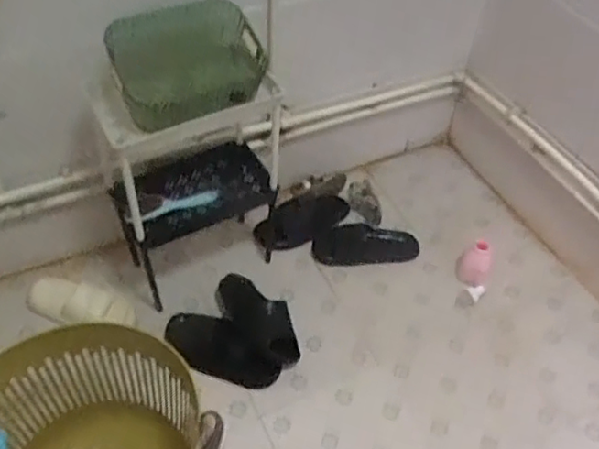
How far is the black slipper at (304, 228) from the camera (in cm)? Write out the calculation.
Opposite edges: (256, 242), (343, 199)
Real size across the view ~ 24.4 cm
Size in pixels = sqrt((343 - 256)**2 + (242 - 199)**2) = 97 px
Focal length ~ 620 px
Distance from the camera = focal length * real size / size in pixels = 620 * 24.4 / 97 = 156.0 cm
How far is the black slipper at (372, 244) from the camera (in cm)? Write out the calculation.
Opposite edges: (311, 244), (419, 244)
Real size across the view ~ 27.1 cm
Size in pixels = 419 - 311 = 108 px
Distance from the camera = focal length * real size / size in pixels = 620 * 27.1 / 108 = 155.6 cm
